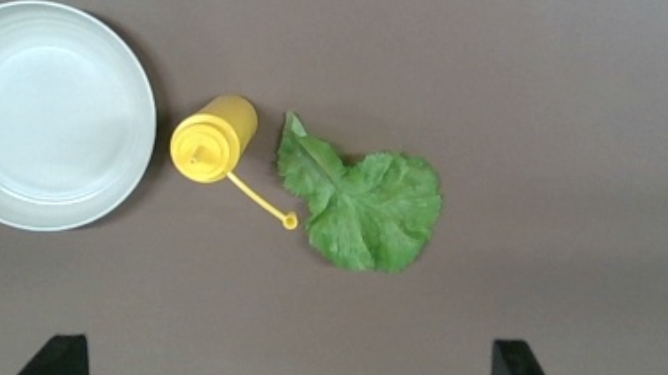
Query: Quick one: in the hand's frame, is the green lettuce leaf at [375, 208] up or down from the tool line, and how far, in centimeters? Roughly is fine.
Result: 8 cm down
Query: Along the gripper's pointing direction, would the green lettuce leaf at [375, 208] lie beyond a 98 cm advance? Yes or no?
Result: no
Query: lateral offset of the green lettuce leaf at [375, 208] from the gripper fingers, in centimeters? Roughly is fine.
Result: 4 cm right
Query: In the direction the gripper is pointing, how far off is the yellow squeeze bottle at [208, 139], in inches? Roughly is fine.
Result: 12 in
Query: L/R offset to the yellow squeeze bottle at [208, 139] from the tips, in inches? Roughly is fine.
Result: 3 in left
